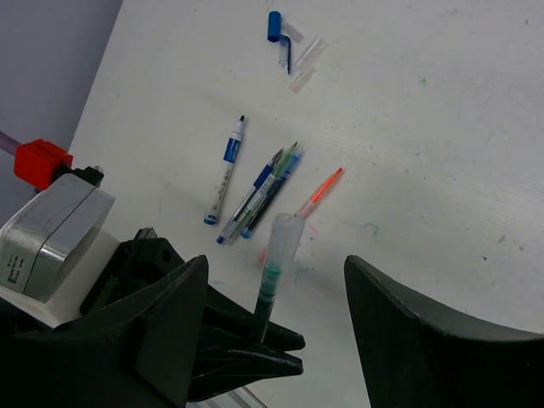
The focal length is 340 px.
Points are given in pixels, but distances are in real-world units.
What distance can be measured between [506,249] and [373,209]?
0.375 feet

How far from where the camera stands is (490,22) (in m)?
0.292

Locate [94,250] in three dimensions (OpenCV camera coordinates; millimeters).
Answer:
(-96, 21, 173)

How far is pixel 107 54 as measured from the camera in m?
0.562

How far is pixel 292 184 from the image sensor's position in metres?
0.372

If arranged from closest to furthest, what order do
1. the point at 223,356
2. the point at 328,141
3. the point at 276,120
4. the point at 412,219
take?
the point at 223,356, the point at 412,219, the point at 328,141, the point at 276,120

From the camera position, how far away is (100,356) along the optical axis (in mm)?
61

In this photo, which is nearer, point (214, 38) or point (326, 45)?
point (326, 45)

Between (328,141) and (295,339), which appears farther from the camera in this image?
(328,141)

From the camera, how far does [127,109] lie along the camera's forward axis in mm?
522

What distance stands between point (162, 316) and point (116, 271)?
0.358 feet

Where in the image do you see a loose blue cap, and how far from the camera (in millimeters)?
[273, 25], 388 millimeters

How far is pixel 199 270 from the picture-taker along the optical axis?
133 mm

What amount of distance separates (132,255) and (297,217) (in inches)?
8.00

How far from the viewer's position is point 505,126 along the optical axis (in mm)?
281

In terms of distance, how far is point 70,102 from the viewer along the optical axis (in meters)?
0.596

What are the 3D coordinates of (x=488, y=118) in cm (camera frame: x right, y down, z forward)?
(18.2, -7.9, 28.7)

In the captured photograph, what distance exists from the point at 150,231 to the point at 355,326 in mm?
145
